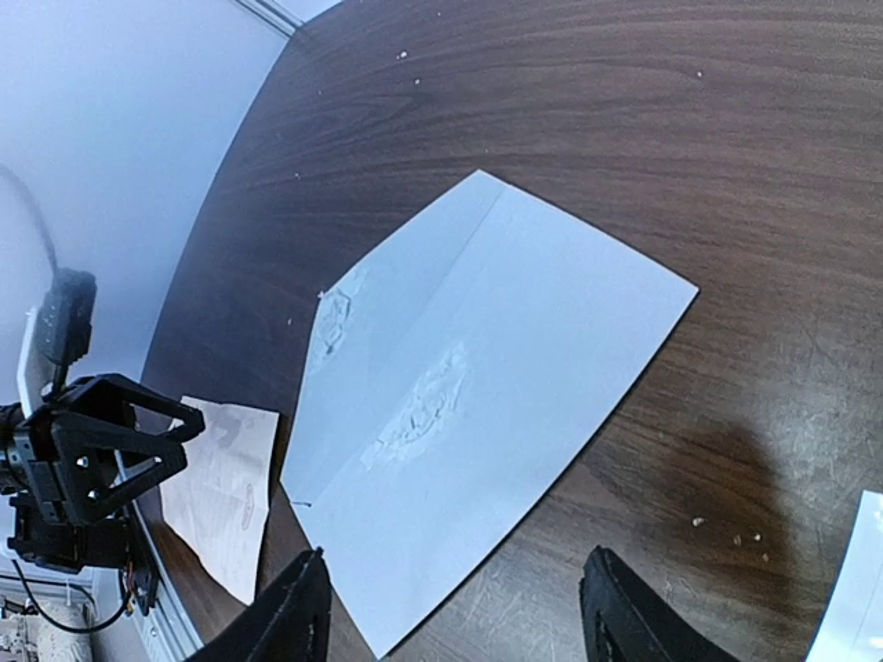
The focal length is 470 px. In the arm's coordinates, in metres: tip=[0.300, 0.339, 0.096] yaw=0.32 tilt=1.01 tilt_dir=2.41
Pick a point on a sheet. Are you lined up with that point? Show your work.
Sheet: at (476, 348)
Where the gripper would land if it went straight down: (599, 549)
Error right in the image ≈ -0.047 m
Error up in the image ≈ 0.089 m
Image right, in the arm's axes = (cos(yaw), sin(yaw)) = (cos(0.32), sin(0.32)) = (0.949, 0.315)
Image up, in the arm's axes = (-sin(yaw), cos(yaw)) = (-0.315, 0.949)
Move = error right * image right + error up * image up = -0.047 * (0.949, 0.315) + 0.089 * (-0.315, 0.949) = (-0.073, 0.070) m
New position = tip + move = (0.300, 0.339) + (-0.073, 0.070) = (0.227, 0.409) m
Distance to move = sqrt((-0.073)^2 + 0.070^2) = 0.101 m
Lined up (within 0.02 m)? 0.101 >= 0.02, so no
